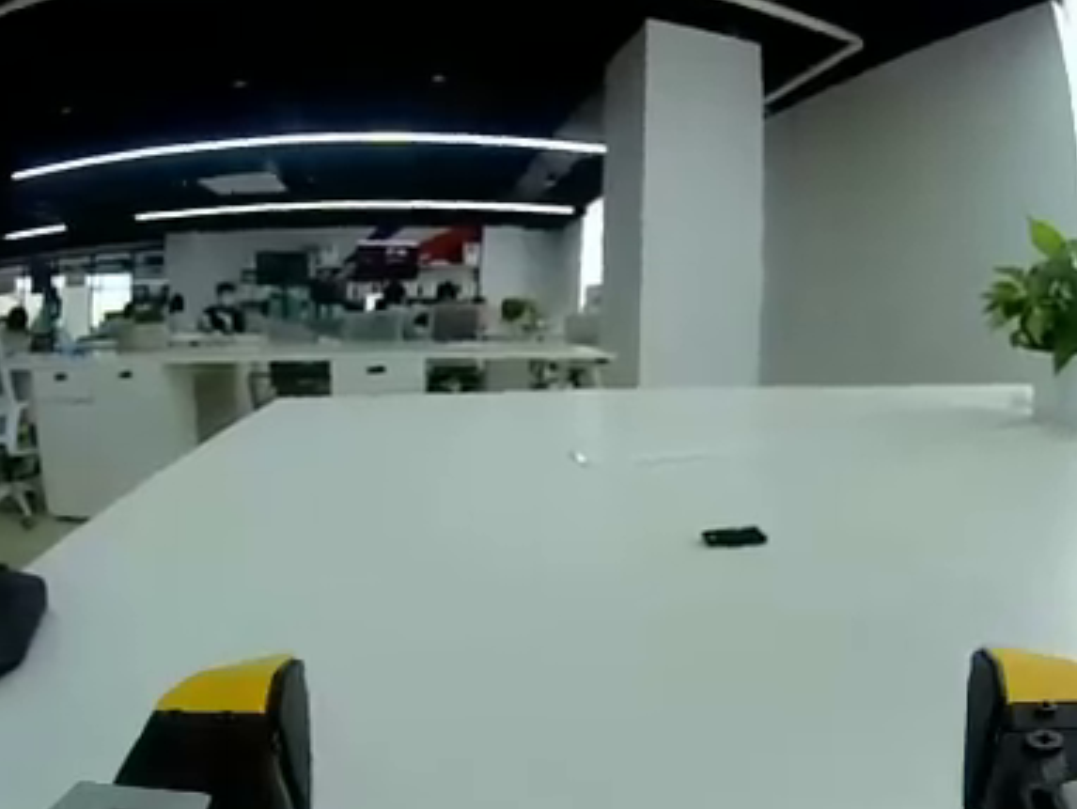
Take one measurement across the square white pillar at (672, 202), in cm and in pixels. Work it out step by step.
Physical span ≈ 86.4 cm
Edges: (608, 202), (763, 204)
Span in pixels = √((763 − 608)² + (204 − 202)²) = 155 px
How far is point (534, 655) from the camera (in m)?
0.235
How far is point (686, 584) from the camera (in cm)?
31.6
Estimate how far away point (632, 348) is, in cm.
311.0
